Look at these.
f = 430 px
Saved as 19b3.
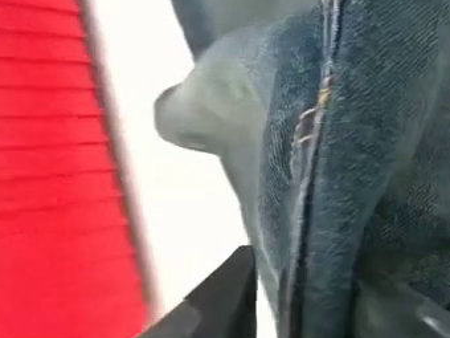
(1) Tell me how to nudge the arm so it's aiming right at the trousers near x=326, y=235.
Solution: Roughly 0.004 m right and 0.020 m up.
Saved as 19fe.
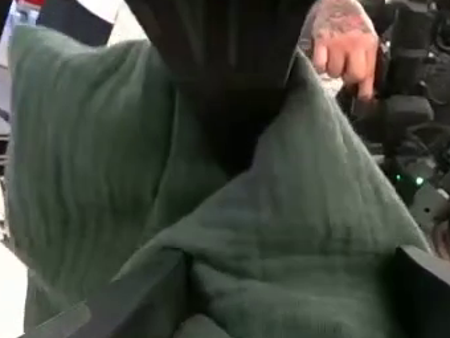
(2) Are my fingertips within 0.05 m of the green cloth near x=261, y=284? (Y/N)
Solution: Y
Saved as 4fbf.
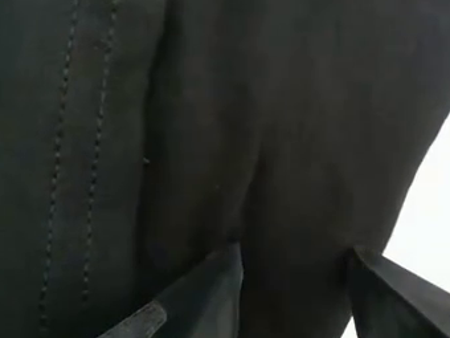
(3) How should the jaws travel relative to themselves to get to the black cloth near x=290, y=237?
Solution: To get to the black cloth near x=290, y=237: 0.000 m left, 0.008 m up and 0.001 m forward.
